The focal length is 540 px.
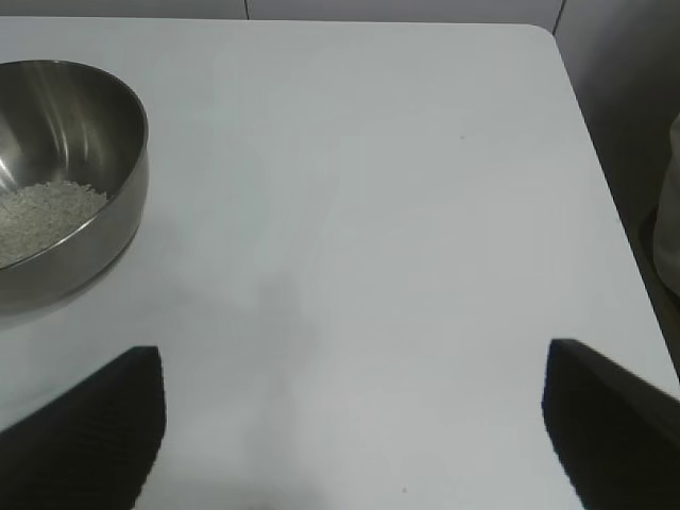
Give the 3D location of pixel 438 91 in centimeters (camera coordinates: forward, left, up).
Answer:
(57.3, -9.9, 15.9)

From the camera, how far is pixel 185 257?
1.380 ft

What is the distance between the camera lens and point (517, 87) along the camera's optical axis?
58.0 centimetres

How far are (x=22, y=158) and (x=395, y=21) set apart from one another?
18.01 inches

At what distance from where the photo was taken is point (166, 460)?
1.051 feet

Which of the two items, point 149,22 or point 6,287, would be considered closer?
point 6,287

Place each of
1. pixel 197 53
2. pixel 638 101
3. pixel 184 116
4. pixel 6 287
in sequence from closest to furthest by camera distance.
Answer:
pixel 6 287 < pixel 184 116 < pixel 197 53 < pixel 638 101

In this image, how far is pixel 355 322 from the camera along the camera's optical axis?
15.13 inches

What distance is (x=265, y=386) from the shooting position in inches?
13.85

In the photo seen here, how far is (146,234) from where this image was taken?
1.428ft

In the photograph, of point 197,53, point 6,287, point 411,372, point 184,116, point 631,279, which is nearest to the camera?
point 6,287

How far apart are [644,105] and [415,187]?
467 mm

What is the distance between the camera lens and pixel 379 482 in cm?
31.4

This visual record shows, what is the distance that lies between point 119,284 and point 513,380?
0.937 feet

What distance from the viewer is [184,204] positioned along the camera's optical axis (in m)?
0.46

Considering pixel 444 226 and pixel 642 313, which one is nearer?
pixel 642 313

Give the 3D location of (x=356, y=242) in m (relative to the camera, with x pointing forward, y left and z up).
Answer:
(0.433, -0.010, 0.000)

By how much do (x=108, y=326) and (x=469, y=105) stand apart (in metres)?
0.39

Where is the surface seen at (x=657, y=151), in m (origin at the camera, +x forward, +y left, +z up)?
(0.801, -0.456, 0.134)

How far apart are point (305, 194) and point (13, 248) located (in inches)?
9.01

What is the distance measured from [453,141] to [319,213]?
157 mm

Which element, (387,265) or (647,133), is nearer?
(387,265)

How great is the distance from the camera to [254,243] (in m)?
0.43
